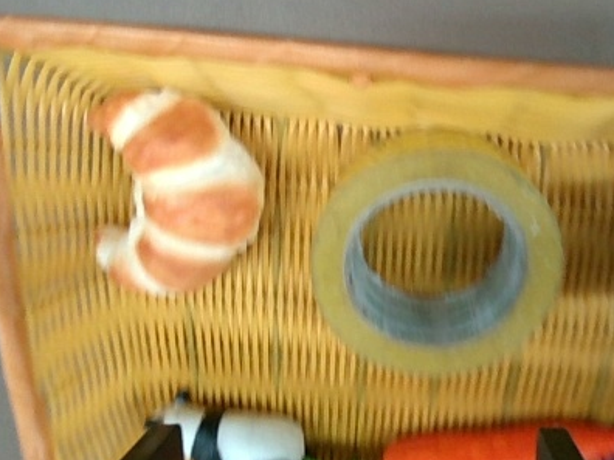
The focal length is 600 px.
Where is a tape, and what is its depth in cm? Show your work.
Position in the image: (465, 329)
Opposite edges: (358, 354), (511, 163)
Span in the image = √((511 − 358)² + (354 − 163)²) = 245 px
Real span ≈ 11.3 cm
Depth = focal length × real span ÷ span in the image = 600 × 11.3 ÷ 245 = 27.7 cm
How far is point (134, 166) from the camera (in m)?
0.266
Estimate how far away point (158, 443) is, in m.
0.137
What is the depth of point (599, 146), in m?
0.293
